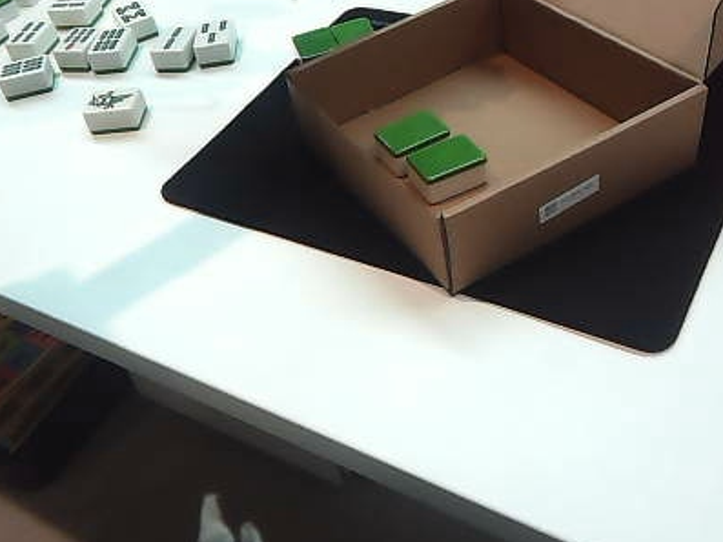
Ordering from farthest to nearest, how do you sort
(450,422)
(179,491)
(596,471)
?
(179,491) → (450,422) → (596,471)

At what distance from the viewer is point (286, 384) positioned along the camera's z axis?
464 millimetres

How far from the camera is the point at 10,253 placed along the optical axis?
580mm

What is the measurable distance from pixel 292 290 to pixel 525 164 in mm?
180

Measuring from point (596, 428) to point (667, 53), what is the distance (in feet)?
0.820

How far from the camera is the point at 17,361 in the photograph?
1317 mm

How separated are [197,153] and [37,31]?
0.279m

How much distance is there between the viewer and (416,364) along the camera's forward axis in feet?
1.515

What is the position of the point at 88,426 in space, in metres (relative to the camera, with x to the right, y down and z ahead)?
(-0.477, 0.272, 1.438)

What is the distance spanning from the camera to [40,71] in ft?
2.370

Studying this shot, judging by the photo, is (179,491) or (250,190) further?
(179,491)

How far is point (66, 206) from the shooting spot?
611 millimetres

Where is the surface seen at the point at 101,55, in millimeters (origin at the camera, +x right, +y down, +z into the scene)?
(-236, -196, 732)

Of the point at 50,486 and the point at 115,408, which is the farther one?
the point at 115,408

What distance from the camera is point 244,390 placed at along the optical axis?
0.465 meters

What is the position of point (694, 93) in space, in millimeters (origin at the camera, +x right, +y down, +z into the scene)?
(194, -104, 493)

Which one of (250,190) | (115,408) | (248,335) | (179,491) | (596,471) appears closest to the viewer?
(596,471)

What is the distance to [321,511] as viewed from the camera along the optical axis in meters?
1.283

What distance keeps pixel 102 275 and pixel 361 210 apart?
0.180 m

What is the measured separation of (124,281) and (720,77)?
440 mm

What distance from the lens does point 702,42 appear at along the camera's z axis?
0.514 meters

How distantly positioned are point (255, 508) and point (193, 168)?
2.683ft

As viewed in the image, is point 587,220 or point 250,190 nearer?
point 587,220
